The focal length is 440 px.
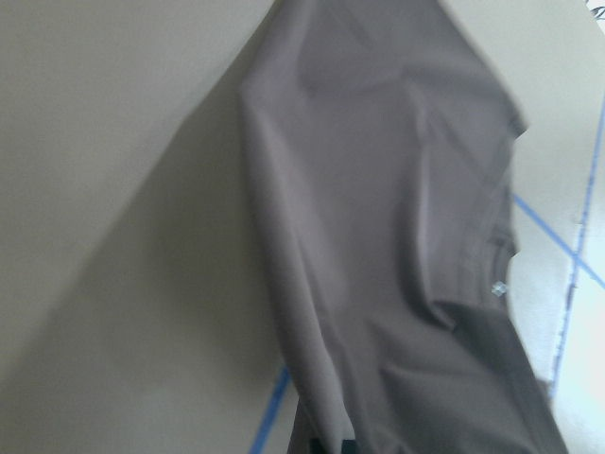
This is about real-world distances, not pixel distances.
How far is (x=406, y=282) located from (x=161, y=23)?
27.8 cm

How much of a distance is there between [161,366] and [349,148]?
0.755 feet

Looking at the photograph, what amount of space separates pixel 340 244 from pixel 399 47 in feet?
0.71

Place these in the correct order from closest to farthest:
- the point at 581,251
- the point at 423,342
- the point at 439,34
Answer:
the point at 423,342 < the point at 439,34 < the point at 581,251

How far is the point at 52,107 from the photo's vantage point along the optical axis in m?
0.25

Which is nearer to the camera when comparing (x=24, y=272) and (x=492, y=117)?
(x=24, y=272)

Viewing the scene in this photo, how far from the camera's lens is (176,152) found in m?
0.29

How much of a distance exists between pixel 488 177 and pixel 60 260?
438 mm

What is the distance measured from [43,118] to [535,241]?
531 mm

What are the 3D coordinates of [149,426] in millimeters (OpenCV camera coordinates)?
(-91, 118, 262)

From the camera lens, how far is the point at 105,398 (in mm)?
252

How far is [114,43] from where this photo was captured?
0.907 feet

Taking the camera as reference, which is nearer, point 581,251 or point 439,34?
point 439,34

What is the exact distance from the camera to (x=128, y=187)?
0.27 meters

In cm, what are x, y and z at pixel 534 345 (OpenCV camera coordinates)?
(25.8, 13.0, 48.8)

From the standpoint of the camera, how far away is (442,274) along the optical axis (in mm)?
413

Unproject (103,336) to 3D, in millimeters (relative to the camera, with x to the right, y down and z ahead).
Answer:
(-116, 63, 256)

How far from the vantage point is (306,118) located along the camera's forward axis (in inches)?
14.31

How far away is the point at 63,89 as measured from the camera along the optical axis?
0.26 meters

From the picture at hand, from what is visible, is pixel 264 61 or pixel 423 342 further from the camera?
pixel 423 342

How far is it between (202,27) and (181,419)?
0.862 feet

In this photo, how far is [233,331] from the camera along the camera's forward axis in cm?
29.6

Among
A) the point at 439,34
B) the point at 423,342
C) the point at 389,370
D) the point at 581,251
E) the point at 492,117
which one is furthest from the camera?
the point at 581,251
